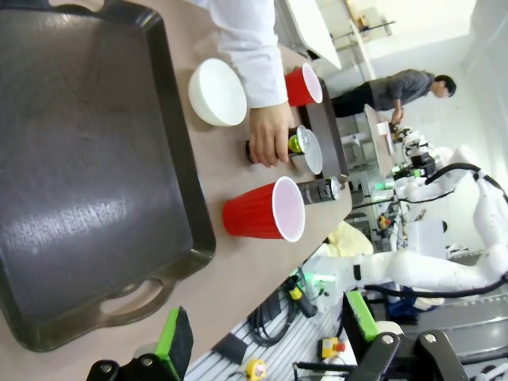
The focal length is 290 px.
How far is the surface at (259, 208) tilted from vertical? 11°
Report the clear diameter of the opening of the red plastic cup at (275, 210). 9 cm
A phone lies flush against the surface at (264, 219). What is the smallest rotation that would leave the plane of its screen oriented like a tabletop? 77°
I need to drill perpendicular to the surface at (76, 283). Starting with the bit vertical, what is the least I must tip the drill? 1°
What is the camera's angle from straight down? 57°
